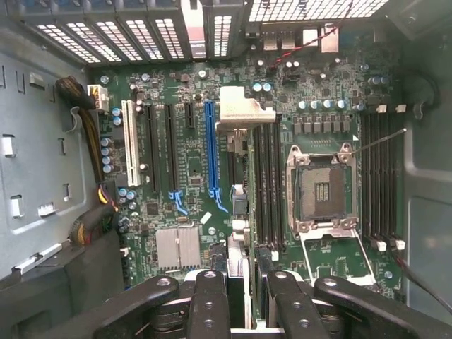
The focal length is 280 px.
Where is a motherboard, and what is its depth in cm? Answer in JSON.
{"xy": [191, 176], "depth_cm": 29.4}
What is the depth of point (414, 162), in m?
0.289
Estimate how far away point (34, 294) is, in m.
0.166
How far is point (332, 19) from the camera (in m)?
0.251
